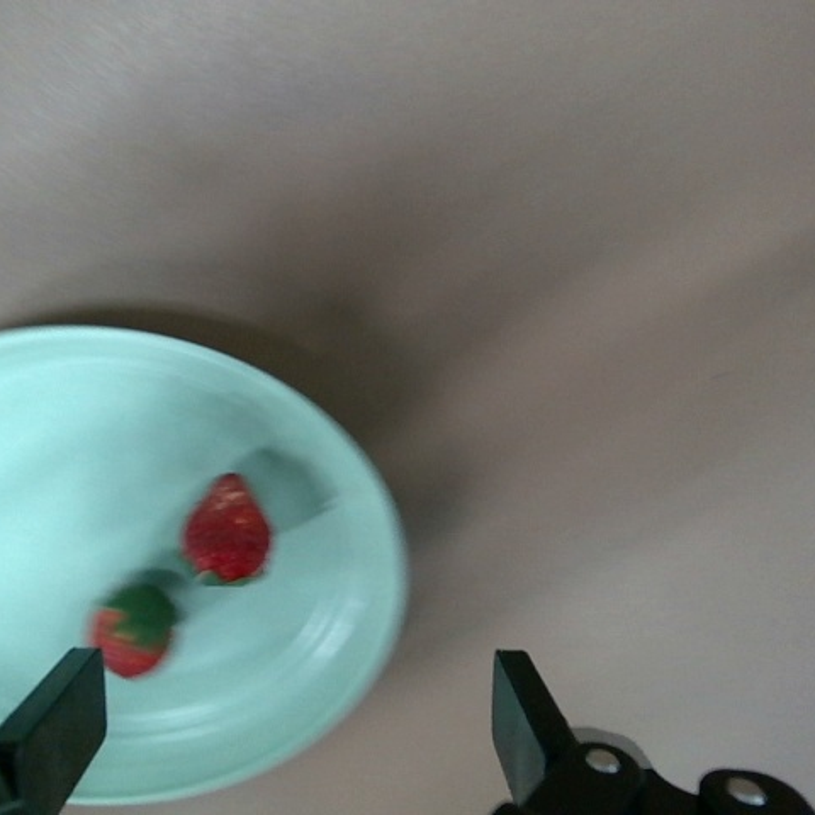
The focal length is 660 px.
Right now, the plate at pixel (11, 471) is 120 millimeters from the gripper tips.
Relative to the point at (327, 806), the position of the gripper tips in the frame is higher.
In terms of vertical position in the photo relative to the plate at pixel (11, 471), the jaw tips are further down.
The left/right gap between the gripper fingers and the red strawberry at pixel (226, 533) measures 27 millimeters left.
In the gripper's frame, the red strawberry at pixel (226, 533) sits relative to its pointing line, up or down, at 21 millimeters up.
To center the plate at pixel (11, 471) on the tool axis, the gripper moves 99 millimeters left and 39 millimeters up.
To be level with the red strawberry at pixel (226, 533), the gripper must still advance 46 millimeters.
